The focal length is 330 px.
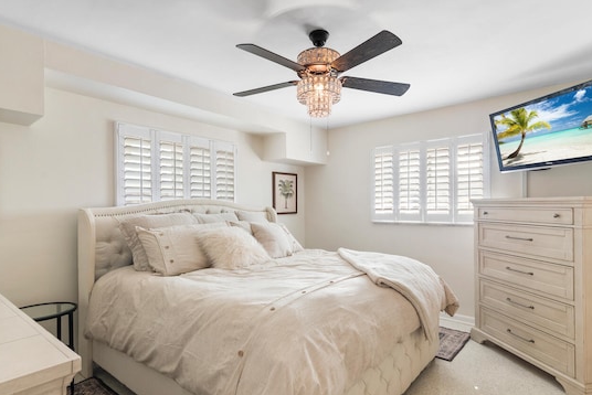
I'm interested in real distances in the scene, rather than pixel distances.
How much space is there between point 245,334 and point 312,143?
11.7 ft

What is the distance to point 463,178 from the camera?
12.1 feet

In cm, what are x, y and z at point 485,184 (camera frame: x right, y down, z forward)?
(203, -13, 352)

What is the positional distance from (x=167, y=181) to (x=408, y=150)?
9.30 ft

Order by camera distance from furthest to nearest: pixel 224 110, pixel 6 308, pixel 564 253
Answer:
pixel 224 110
pixel 564 253
pixel 6 308

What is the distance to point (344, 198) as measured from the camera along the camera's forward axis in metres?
4.75

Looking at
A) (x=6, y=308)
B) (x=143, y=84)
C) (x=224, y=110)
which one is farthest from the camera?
(x=224, y=110)

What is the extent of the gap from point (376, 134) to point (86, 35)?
10.8 feet

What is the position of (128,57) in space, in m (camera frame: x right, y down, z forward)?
(-1.28, -1.07, 2.63)

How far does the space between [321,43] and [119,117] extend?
2030mm

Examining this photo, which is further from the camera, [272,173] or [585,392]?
[272,173]

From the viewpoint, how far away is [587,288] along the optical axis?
7.03ft

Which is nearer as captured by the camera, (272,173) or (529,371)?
(529,371)

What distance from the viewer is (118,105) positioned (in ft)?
10.3

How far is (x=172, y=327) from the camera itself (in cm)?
180

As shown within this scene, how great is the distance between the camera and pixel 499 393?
222cm

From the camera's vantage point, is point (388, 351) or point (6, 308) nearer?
point (6, 308)

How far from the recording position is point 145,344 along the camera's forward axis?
76.0 inches

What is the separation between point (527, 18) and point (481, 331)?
2.57 metres

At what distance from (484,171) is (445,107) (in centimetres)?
87

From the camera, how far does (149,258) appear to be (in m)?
2.44

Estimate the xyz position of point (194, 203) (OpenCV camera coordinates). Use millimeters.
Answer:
(-1032, 67, 3446)

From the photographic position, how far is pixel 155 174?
11.1 feet
